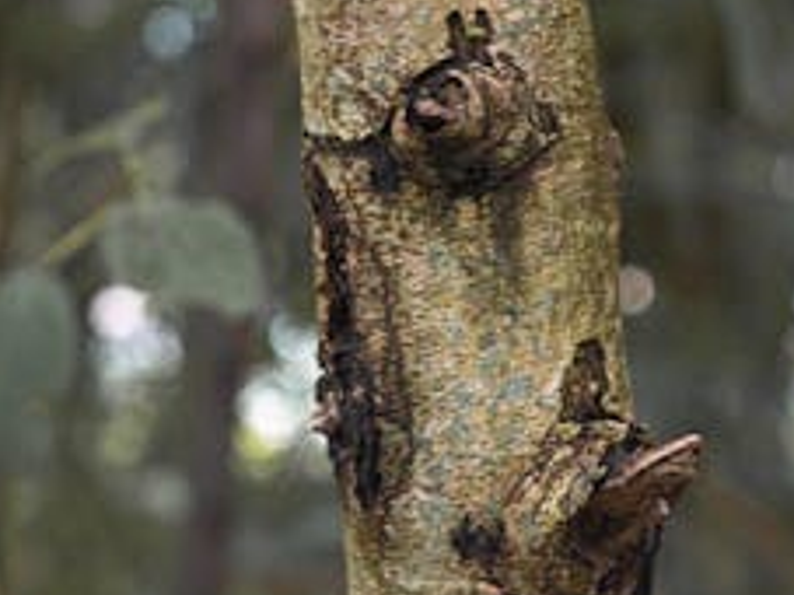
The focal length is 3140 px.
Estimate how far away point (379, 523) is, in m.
1.012
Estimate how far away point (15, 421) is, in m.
1.404
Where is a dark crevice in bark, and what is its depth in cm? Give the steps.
Location: (355, 362)
Endpoints: (309, 159), (376, 512)
Span in pixels = sqrt((376 - 309)^2 + (512 - 159)^2) = 359 px
Real span ≈ 11.6 cm
Depth = focal length * real span / span in pixels = 3140 * 11.6 / 359 = 101.5 cm
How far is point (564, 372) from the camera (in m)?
1.006
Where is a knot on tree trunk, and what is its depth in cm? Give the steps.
Location: (470, 113)
Endpoints: (452, 190), (487, 15)
Span in pixels = sqrt((487 - 452)^2 + (190 - 15)^2) = 178 px
Real span ≈ 5.6 cm
Depth = focal length * real span / span in pixels = 3140 * 5.6 / 178 = 98.8 cm
